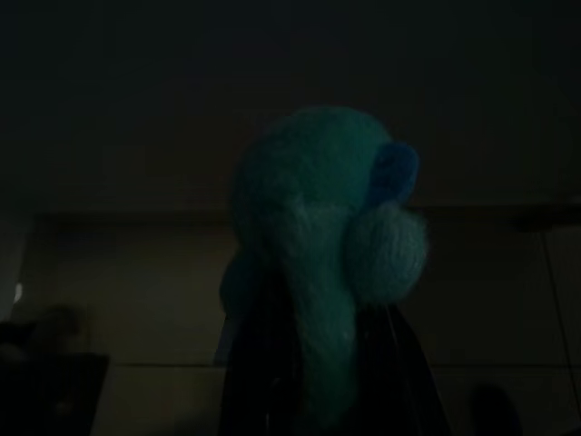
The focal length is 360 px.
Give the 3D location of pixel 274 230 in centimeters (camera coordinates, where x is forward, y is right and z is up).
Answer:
(8.2, -0.4, -0.3)

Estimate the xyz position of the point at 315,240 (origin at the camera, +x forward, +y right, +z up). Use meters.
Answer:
(0.076, 0.005, -0.004)

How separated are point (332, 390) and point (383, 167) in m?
0.055

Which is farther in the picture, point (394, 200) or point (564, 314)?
point (564, 314)

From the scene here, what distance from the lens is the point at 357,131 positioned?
99 mm

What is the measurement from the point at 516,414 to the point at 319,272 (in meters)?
0.714

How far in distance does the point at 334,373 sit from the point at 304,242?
1.04 inches

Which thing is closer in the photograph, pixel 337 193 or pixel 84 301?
pixel 337 193

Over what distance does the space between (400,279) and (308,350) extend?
0.075ft

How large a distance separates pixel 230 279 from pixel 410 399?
0.066 meters

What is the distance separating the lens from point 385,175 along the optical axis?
92 millimetres

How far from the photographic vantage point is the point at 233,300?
11.1cm

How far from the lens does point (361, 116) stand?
106mm

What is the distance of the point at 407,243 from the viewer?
72mm

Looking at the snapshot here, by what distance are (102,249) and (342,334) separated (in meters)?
0.828

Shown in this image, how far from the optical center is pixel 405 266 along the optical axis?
2.80 inches

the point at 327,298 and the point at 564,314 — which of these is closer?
the point at 327,298

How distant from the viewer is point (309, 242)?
0.248 ft

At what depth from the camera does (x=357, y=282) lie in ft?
0.242

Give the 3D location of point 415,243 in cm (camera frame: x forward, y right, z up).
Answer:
(7.3, 2.5, -0.5)

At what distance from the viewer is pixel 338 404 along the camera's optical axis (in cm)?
7.2
